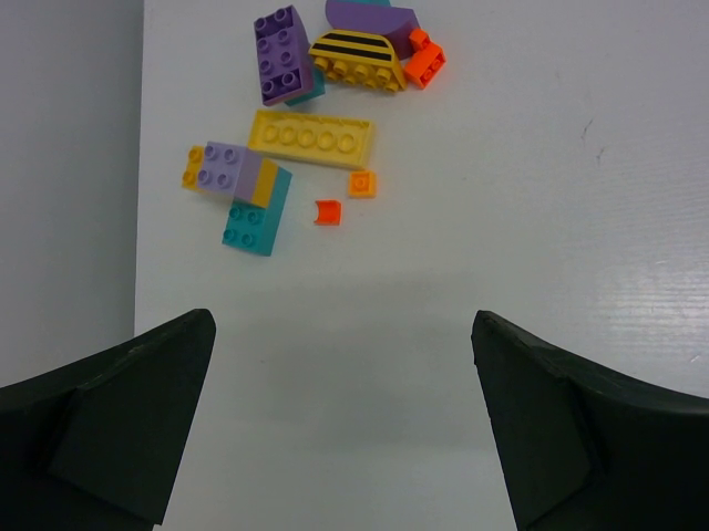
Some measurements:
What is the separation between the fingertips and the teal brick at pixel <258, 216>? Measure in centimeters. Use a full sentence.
Measured at the fingertips, my distance to the teal brick at pixel <258, 216> is 17.2 cm.
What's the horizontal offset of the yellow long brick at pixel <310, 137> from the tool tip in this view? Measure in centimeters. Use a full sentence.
The arm's lateral step to align the jaws with the yellow long brick at pixel <310, 137> is 2.7 cm left.
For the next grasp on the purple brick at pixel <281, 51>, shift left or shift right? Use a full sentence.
To line up with the purple brick at pixel <281, 51>, the gripper must shift left.
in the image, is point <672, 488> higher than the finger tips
No.
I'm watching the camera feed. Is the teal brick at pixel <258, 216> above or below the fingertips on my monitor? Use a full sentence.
In the camera image, the teal brick at pixel <258, 216> is above the fingertips.
